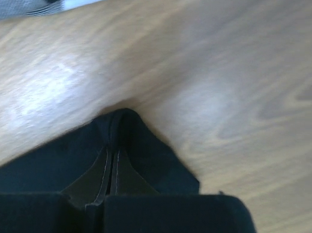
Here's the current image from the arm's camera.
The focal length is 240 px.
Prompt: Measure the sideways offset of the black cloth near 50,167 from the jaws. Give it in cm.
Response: 4.7 cm left

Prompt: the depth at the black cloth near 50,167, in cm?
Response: 17.1 cm

